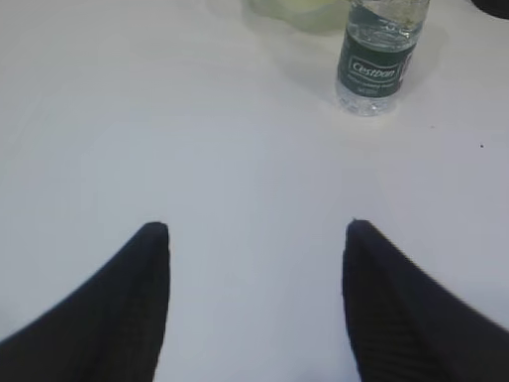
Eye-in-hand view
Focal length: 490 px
How far is it, along the gripper's heading, from the fingertips to the bottle at <390, 0>? I need it in centimetres. Number only.
28.0
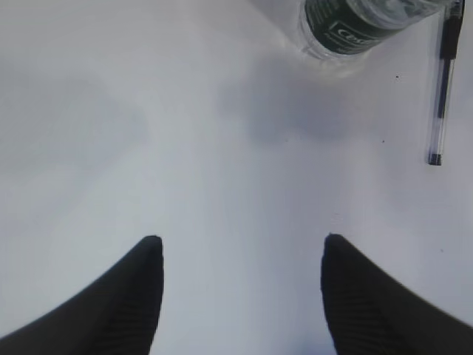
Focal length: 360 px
How far is it, along the gripper's heading, from the fingertips to the pen at <454, 14>? I need it in centimetres. Number only.
20.5
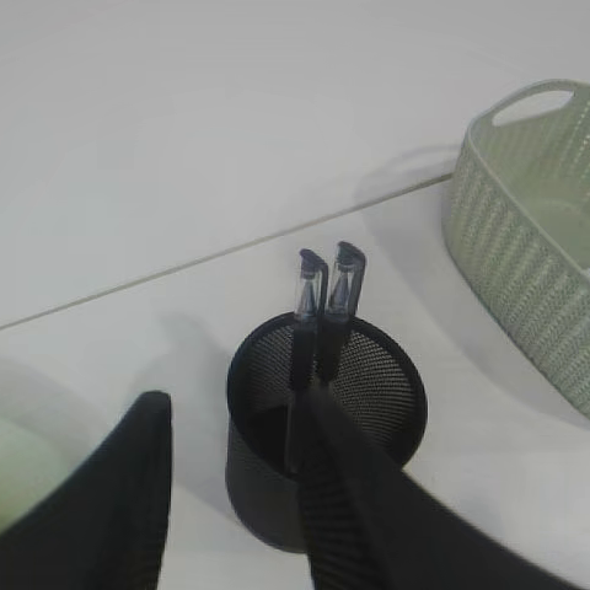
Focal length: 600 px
How far is it, along the gripper's heading, from the fingertips to the basket at <553, 218>? I need it in centimetres. Number only.
34.1
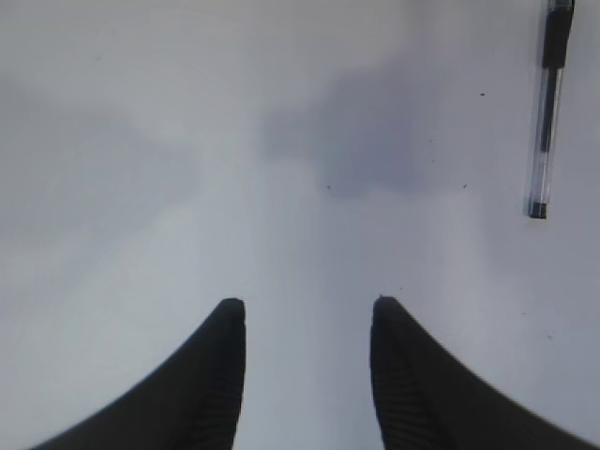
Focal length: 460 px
How far is it, along the gripper's heading, from the fingertips to the pen at <559, 18>? I need it in centimetres. Number only.
17.4
